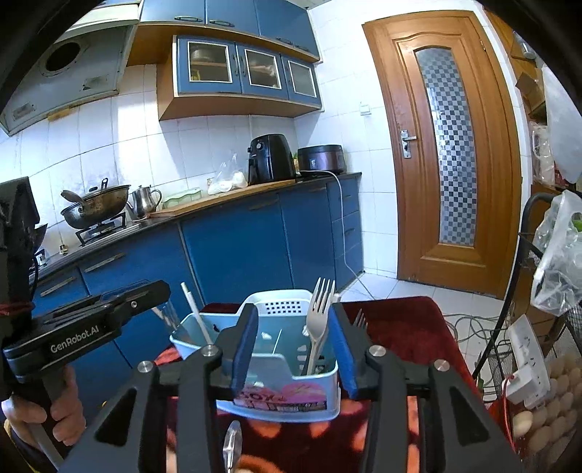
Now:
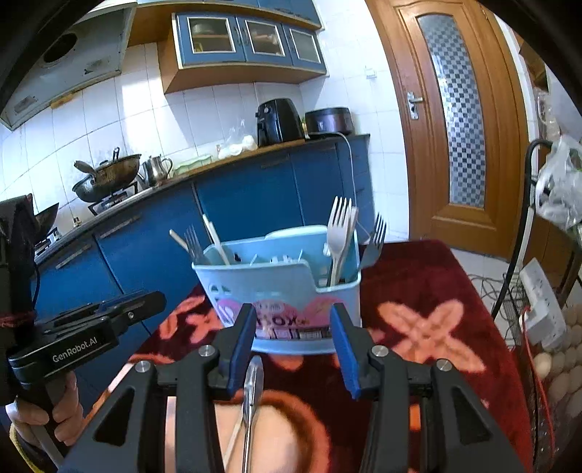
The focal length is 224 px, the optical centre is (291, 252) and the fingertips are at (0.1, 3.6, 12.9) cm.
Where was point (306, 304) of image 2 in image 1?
[282, 387]
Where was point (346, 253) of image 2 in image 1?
[326, 337]
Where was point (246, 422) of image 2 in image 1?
out of view
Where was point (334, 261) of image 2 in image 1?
[312, 345]
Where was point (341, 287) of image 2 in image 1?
[318, 376]
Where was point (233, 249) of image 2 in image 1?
[212, 320]
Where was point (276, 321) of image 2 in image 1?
[254, 396]
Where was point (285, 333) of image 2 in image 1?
[263, 405]
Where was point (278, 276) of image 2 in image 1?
[256, 364]
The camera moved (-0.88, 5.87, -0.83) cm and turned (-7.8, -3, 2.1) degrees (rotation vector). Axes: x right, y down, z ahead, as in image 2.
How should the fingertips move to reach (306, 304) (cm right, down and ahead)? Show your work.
Same point in image 1: (282, 387)
Lens distortion: too large to triangulate
Estimated depth ≈ 23.1 cm
Right of the camera = (x - centre x) * depth / focal length = (306 - 291) * 23.1 / 224 = 1.5 cm
Down from the camera = (y - centre y) * depth / focal length = (304 - 252) * 23.1 / 224 = 5.4 cm
Offset = (right, down, depth) - fingertips = (1.5, 5.4, 23.1) - (0.1, 3.6, 12.9) = (1.4, 1.8, 10.2) cm
Between the fingers? no
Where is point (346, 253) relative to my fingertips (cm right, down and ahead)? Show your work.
Same point in image 1: (326, 337)
Lens distortion: too large to triangulate
Estimated depth ≈ 24.6 cm
Right of the camera ≈ 6.2 cm
Down from the camera ≈ 0.1 cm
Offset = (right, down, depth) - fingertips = (6.2, 0.1, 24.6) - (0.1, 3.6, 12.9) = (6.1, -3.5, 11.7) cm
Between the fingers? no
